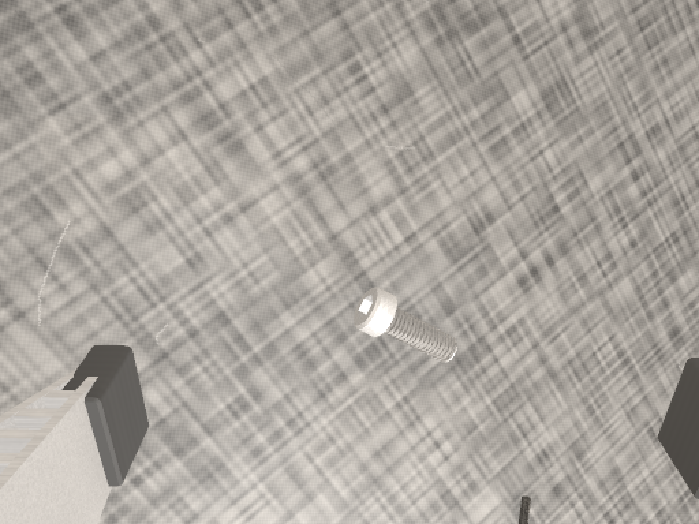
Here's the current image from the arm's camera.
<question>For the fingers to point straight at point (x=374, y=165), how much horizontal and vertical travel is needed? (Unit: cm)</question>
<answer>0.5 cm left and 2.5 cm up.</answer>
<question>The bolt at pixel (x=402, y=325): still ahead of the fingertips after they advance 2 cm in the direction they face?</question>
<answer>yes</answer>
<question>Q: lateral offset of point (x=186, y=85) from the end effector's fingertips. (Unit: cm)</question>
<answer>Best guess: 5.1 cm left.</answer>
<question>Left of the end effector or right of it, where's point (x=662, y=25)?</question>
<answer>Right, that's it.</answer>
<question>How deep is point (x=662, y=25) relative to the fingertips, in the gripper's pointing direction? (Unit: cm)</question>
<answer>11.1 cm along the approach axis.</answer>
